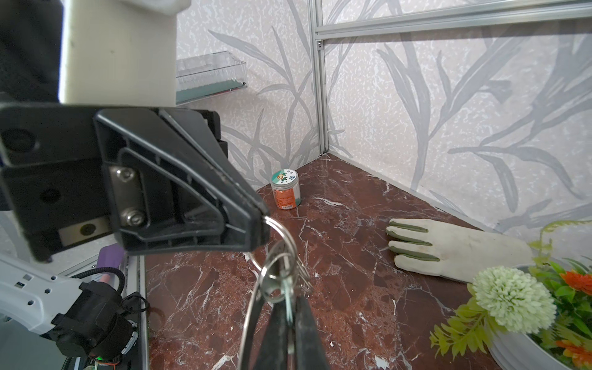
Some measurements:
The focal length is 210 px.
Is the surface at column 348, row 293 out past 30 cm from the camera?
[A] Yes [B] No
[A] Yes
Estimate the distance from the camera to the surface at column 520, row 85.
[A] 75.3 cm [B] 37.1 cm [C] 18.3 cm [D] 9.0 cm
[B] 37.1 cm
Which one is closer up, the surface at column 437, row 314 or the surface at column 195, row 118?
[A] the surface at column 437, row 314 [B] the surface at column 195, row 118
[B] the surface at column 195, row 118
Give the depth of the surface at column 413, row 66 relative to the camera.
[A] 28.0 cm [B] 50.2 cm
[B] 50.2 cm
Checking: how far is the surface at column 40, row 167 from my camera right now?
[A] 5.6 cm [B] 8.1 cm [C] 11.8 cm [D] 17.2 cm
[B] 8.1 cm
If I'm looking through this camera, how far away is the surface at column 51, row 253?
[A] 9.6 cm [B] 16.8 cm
[A] 9.6 cm
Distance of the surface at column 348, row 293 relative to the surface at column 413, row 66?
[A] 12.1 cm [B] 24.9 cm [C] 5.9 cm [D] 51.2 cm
[D] 51.2 cm
